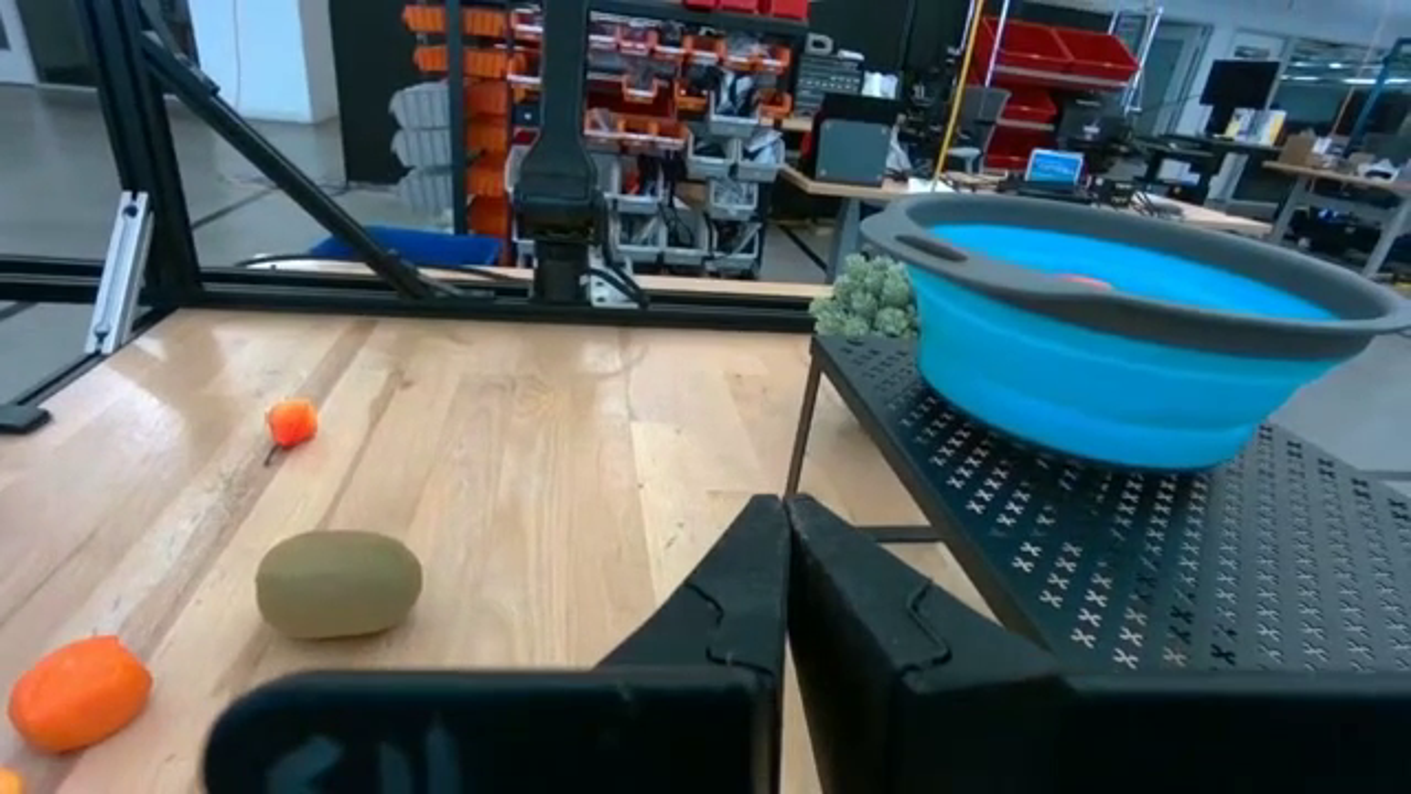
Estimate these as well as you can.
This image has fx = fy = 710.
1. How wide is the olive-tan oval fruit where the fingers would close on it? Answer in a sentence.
A gripper closing on the olive-tan oval fruit needs an opening of about 4.8 centimetres.
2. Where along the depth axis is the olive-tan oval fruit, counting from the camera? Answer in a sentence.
Measured from the camera, the olive-tan oval fruit is 32.5 centimetres away.
